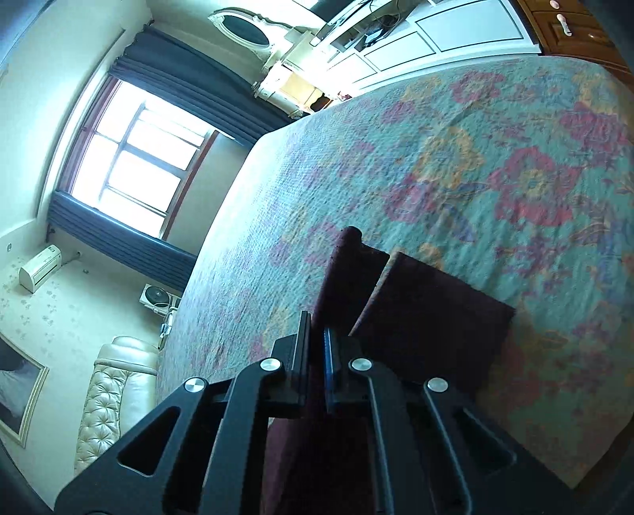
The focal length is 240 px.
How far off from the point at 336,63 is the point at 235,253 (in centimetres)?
177.2

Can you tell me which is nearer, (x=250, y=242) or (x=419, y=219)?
(x=419, y=219)

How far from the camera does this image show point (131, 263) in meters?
2.646

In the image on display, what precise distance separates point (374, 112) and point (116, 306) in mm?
3288

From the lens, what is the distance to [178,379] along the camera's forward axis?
31.70 inches

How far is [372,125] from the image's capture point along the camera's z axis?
1.214ft

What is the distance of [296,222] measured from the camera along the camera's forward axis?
0.435 meters

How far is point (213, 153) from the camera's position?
285.1 centimetres

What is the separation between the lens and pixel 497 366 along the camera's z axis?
115mm

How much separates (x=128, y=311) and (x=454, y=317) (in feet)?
10.798

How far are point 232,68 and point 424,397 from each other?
371.2 centimetres

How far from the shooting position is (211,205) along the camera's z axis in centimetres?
301.5

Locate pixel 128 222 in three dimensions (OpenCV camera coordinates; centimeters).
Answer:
(-267.3, -48.8, 273.3)

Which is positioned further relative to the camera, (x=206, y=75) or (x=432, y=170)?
(x=206, y=75)

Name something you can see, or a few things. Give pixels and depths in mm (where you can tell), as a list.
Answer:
- bedspread (495, 166): 165 mm
- cream tufted headboard (115, 391)

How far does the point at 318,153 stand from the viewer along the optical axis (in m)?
0.502

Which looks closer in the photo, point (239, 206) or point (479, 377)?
point (479, 377)

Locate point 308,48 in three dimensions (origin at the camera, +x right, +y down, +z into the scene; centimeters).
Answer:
(-6.5, -179.3, 153.5)
